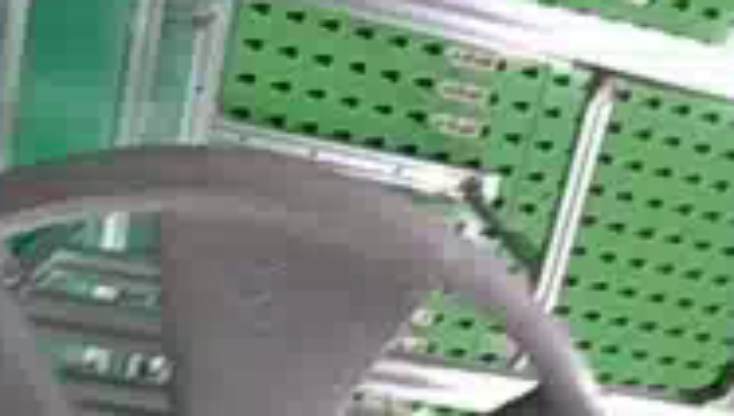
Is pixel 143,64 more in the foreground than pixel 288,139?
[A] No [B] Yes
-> B
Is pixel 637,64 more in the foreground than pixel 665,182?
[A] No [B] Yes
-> B
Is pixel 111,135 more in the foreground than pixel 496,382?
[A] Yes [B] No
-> B
